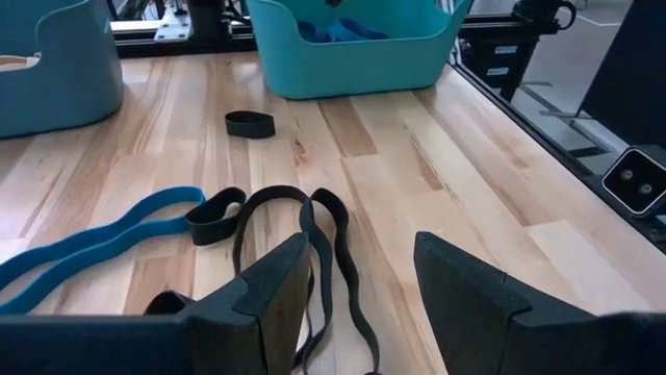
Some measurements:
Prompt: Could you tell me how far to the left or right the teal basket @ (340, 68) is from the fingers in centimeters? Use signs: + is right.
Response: -0.5

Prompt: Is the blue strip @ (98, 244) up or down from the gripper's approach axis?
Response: down

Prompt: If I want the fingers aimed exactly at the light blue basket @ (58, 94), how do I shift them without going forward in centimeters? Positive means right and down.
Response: [-29.0, -3.2]

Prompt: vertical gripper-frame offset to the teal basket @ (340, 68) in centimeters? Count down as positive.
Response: -5.5

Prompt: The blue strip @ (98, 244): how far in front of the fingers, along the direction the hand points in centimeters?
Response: 12.6

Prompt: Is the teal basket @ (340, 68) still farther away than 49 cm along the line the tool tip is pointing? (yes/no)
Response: No

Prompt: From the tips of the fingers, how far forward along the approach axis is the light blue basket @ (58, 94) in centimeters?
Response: 25.2

